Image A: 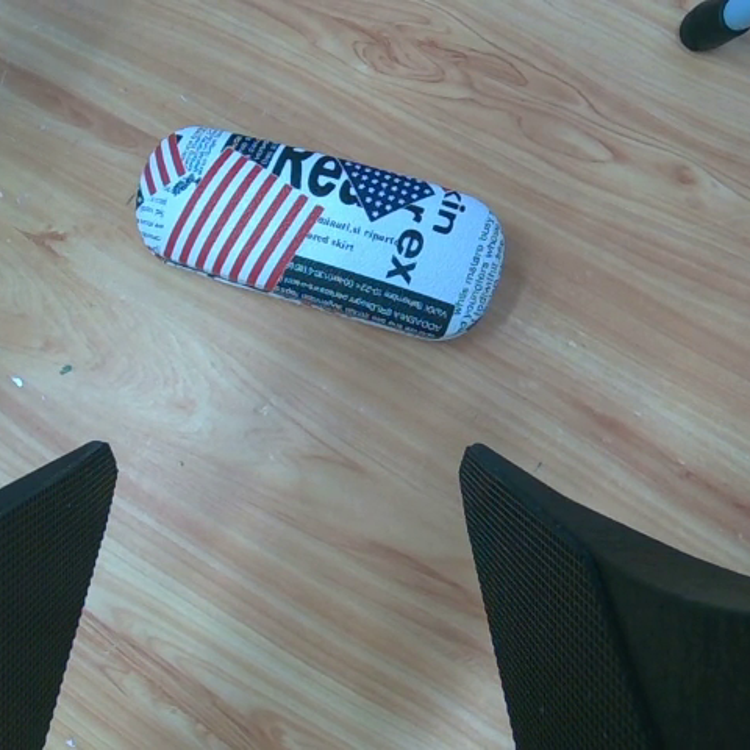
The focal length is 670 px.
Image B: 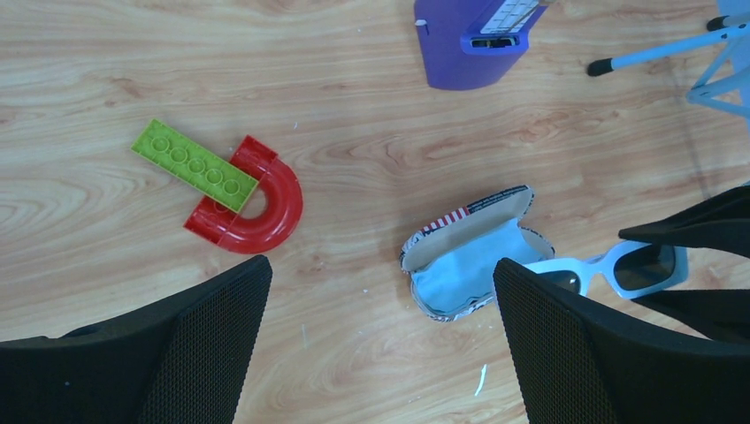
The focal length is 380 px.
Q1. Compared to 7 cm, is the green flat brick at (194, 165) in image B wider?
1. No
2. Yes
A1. 1

